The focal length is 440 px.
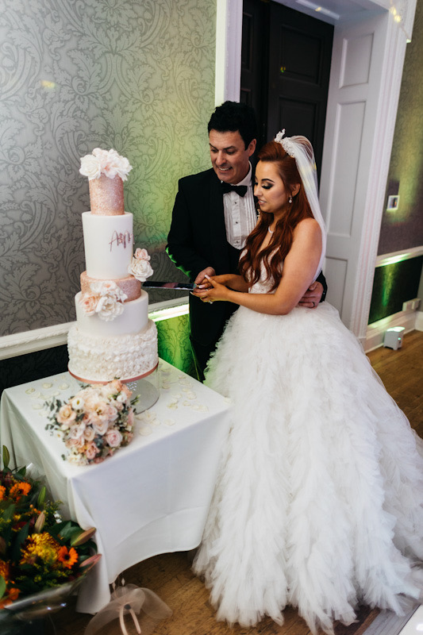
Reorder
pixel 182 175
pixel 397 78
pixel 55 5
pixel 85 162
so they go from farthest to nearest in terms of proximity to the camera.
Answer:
pixel 397 78 → pixel 182 175 → pixel 55 5 → pixel 85 162

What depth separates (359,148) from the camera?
141 inches

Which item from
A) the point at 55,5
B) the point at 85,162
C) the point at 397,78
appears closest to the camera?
the point at 85,162

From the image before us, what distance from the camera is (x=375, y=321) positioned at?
173 inches

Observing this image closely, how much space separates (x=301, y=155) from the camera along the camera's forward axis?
1.75 m

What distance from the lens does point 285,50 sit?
10.0 feet

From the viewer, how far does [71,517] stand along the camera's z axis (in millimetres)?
1467

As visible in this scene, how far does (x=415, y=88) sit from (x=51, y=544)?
4410 mm

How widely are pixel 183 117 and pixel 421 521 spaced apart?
7.41ft

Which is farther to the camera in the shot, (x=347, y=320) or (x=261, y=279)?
(x=347, y=320)

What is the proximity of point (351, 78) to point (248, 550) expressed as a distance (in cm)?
346

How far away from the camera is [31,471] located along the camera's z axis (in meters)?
1.77

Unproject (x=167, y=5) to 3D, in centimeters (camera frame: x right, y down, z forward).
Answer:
(-21, -149, 210)

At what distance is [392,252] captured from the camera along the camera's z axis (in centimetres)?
430

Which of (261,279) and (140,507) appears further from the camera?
(261,279)

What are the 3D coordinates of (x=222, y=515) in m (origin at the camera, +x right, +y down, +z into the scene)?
(0.04, 0.77, 1.72)

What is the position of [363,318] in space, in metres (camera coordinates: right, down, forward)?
(1.39, 0.01, 4.00)

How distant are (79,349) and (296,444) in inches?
35.6

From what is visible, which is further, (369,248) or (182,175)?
(369,248)

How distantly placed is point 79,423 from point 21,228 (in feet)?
3.17

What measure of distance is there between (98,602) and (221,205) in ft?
5.67

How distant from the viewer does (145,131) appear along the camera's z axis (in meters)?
2.20

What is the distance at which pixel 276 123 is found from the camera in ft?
10.3
